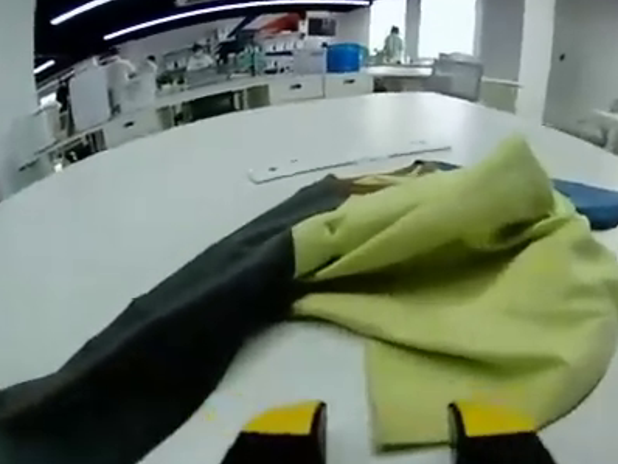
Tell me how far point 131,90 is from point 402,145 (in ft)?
6.965

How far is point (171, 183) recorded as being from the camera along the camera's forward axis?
0.427 metres

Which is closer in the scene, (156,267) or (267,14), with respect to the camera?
(156,267)

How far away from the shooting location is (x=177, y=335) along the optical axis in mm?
157

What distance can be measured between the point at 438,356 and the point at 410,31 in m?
6.497

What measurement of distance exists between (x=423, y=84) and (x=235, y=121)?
8.361 ft

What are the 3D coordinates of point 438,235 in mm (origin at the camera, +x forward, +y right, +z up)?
(180, 75, -1)

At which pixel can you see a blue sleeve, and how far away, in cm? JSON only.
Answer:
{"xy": [603, 200], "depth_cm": 26.9}

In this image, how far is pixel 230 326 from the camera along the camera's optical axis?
16.8 cm

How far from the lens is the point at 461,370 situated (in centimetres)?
13.7

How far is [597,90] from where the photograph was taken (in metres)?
2.917

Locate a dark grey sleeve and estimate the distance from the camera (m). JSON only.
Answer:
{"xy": [137, 368], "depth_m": 0.145}

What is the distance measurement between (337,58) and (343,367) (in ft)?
8.933

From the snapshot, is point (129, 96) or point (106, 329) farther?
point (129, 96)

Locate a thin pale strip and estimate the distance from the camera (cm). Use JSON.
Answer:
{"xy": [347, 163], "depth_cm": 41.1}

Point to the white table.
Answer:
(59,259)

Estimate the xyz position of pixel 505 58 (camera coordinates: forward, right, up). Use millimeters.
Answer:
(3258, 2347, 2372)

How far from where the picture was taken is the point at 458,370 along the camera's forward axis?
13.7cm

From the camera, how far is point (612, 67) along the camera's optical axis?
2.558m

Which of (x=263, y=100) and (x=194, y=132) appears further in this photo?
(x=263, y=100)

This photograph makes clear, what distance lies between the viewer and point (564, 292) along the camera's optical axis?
0.145 m
